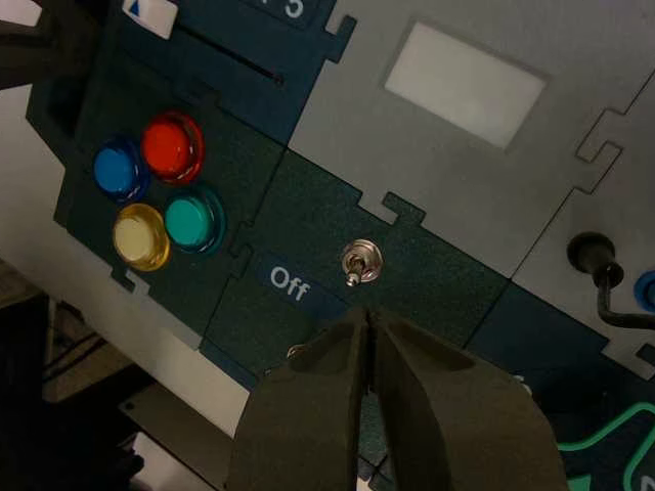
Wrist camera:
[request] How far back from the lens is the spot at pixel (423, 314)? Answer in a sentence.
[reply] Along the camera's viewing axis, the spot at pixel (423, 314) is 16.3 cm out.
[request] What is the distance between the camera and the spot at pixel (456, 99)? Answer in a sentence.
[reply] From where the picture was taken, the spot at pixel (456, 99) is about 14.7 cm away.
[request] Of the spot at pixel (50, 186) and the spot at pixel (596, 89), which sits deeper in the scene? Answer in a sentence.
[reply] Of the spot at pixel (50, 186) and the spot at pixel (596, 89), the one farther from the camera is the spot at pixel (50, 186).
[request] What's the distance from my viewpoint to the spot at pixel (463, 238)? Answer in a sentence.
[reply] The camera is separated from the spot at pixel (463, 238) by 15.3 cm.
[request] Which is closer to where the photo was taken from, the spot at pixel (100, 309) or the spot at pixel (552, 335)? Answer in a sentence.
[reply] Depth-wise, of the spot at pixel (100, 309) and the spot at pixel (552, 335), the nearer is the spot at pixel (552, 335).
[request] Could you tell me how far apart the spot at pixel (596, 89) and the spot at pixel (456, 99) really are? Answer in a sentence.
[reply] As the crow flies, the spot at pixel (596, 89) to the spot at pixel (456, 99) is 4.2 cm.
